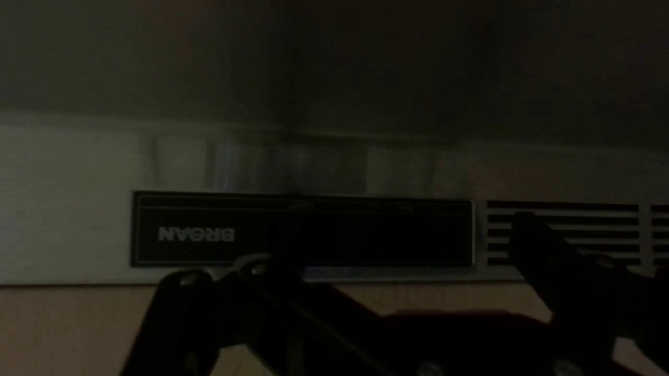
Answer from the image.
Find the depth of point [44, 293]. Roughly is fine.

15 centimetres

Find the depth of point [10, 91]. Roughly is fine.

13 centimetres

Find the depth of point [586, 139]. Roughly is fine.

18 centimetres

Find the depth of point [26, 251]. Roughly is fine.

15 centimetres

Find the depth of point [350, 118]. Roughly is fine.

16 centimetres

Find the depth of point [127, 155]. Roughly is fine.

15 centimetres

